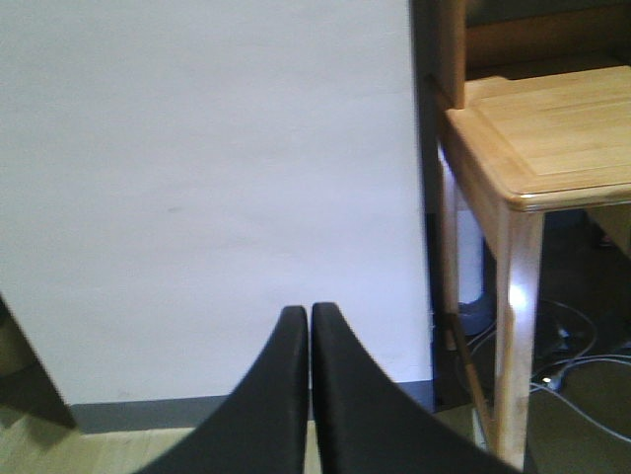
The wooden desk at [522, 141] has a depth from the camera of 65.2 cm.
